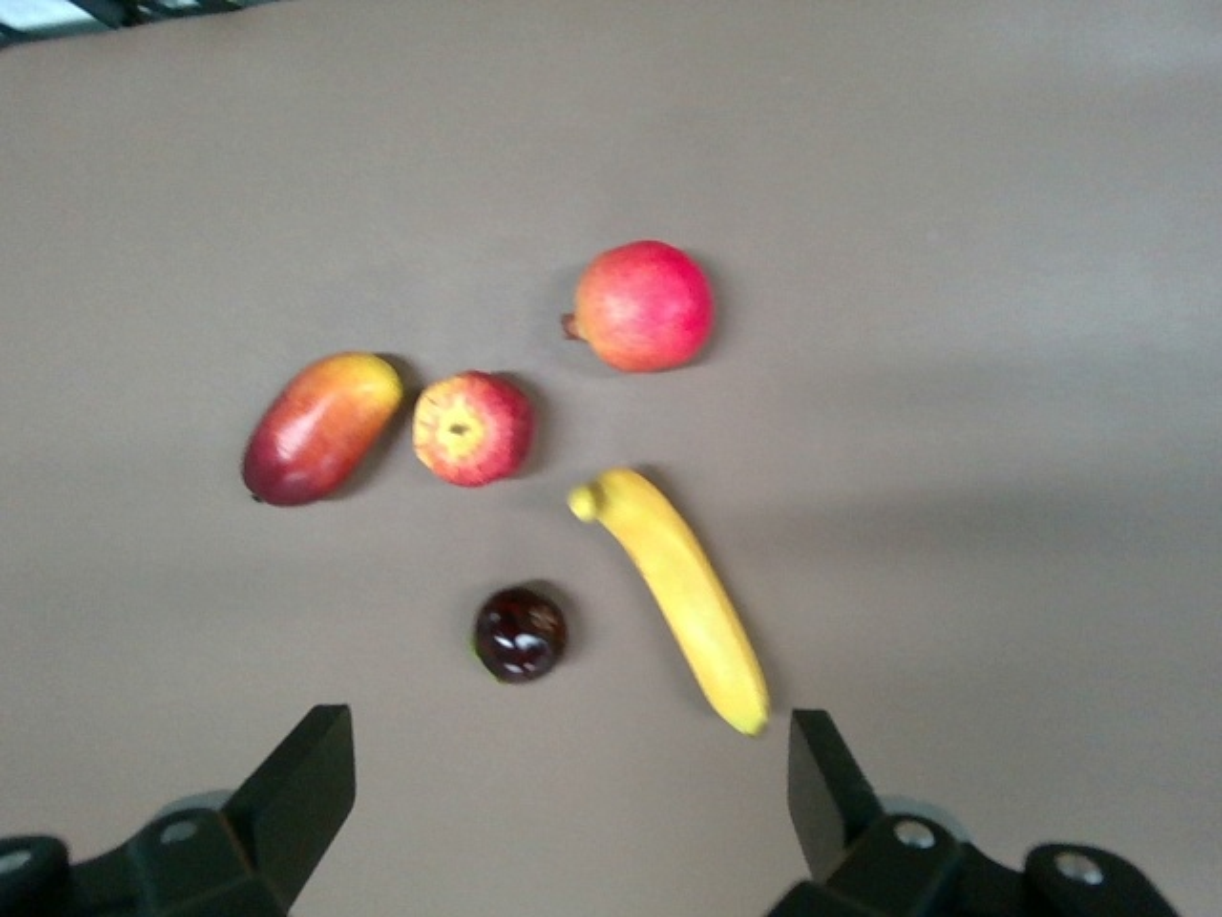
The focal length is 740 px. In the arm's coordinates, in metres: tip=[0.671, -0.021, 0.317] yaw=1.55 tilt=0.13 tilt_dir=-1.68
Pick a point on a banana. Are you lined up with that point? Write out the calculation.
Banana: pixel (621, 501)
Where the gripper would land: (660, 537)
Error right in the picture ≈ -0.021 m
Error up in the picture ≈ 0.023 m
Picture right, in the arm's axes = (cos(yaw), sin(yaw)) = (cos(1.55), sin(1.55)) = (0.021, 1.000)
Picture up, in the arm's axes = (-sin(yaw), cos(yaw)) = (-1.000, 0.021)
Move = error right × picture right + error up × picture up = -0.021 × (0.021, 1.000) + 0.023 × (-1.000, 0.021) = (-0.023, -0.021) m
New position = tip + move = (0.671, -0.021) + (-0.023, -0.021) = (0.648, -0.042) m
Distance to move = √((-0.023)² + (-0.021)²) = 0.031 m
Lined up (within 0.02 m)? 0.031 ≥ 0.02, so no
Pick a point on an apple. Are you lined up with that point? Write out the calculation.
Apple: pixel (472, 425)
Where the gripper would land: (660, 537)
Error right in the picture ≈ -0.105 m
Error up in the picture ≈ 0.067 m
Picture right, in the arm's axes = (cos(yaw), sin(yaw)) = (cos(1.55), sin(1.55)) = (0.021, 1.000)
Picture up, in the arm's axes = (-sin(yaw), cos(yaw)) = (-1.000, 0.021)
Move = error right × picture right + error up × picture up = -0.105 × (0.021, 1.000) + 0.067 × (-1.000, 0.021) = (-0.069, -0.104) m
New position = tip + move = (0.671, -0.021) + (-0.069, -0.104) = (0.602, -0.125) m
Distance to move = √((-0.069)² + (-0.104)²) = 0.125 m
Lined up (within 0.02 m)? 0.125 ≥ 0.02, so no
